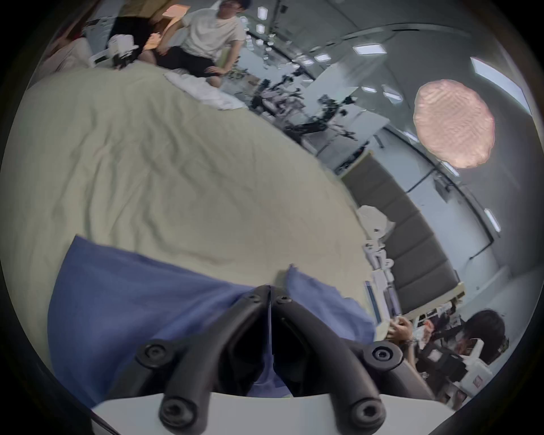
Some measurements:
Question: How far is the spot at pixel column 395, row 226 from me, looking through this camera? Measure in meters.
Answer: Approx. 0.784 meters.

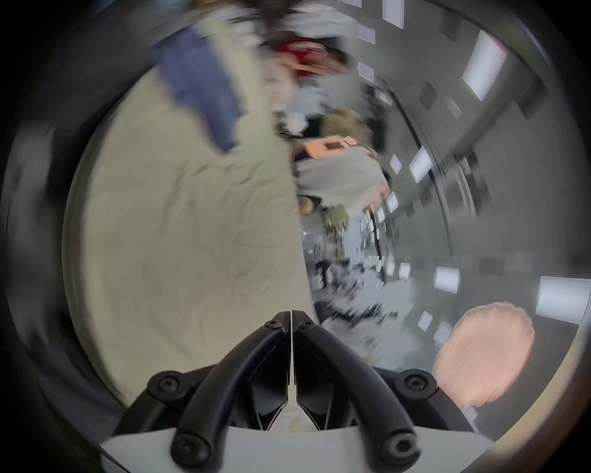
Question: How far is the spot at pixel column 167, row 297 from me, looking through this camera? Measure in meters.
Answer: Approx. 0.216 meters.

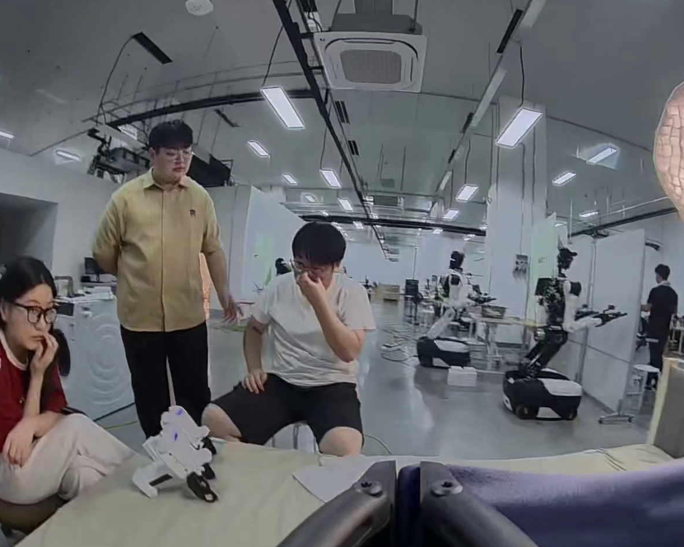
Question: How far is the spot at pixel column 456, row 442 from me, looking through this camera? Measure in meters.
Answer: Approx. 2.001 meters.

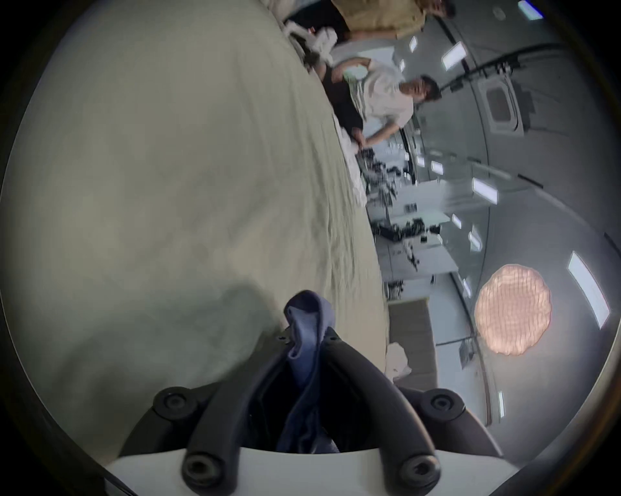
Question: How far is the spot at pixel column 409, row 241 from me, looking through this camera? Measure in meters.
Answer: Approx. 2.659 meters.

